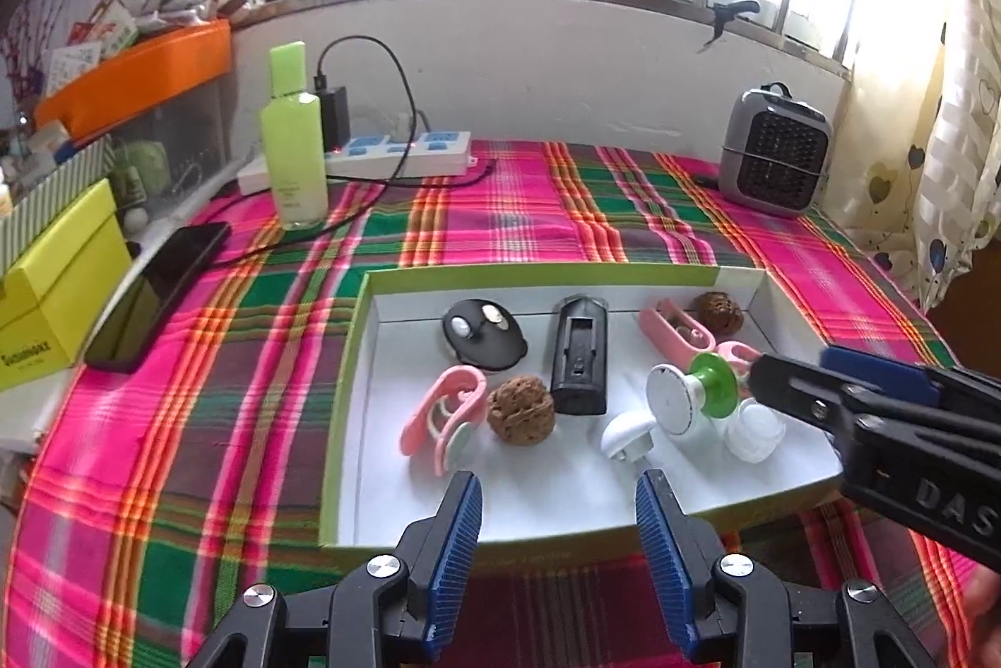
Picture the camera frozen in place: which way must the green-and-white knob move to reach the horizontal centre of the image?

left

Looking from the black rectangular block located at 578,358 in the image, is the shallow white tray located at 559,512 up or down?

down

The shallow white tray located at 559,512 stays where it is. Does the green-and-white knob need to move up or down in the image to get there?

down

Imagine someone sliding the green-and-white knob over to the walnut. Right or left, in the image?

left

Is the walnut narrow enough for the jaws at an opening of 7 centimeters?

yes

